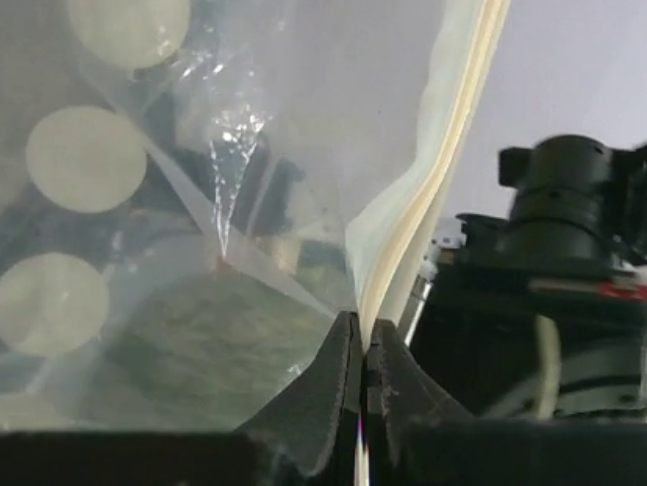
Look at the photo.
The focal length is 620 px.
Straight-line distance, the surface at x=583, y=293 to the surface at x=55, y=205 (millimeters)? A rough figure will do. Just the number.
245
How far from the camera would you say the surface at x=138, y=127 is (millimeters)? A rough figure will do. Just the number.
307
Taking depth into account, what's the distance between the surface at x=516, y=299 and the surface at x=138, y=127 (millimeters)? A rough figure will do. Just the number.
196
please estimate depth for the surface at x=180, y=264
Report lengths in millimeters. A rough figure will do. Just the number.
325
Need the closer of the surface at x=78, y=149 and the surface at x=583, y=293 to the camera.
surface at x=583, y=293
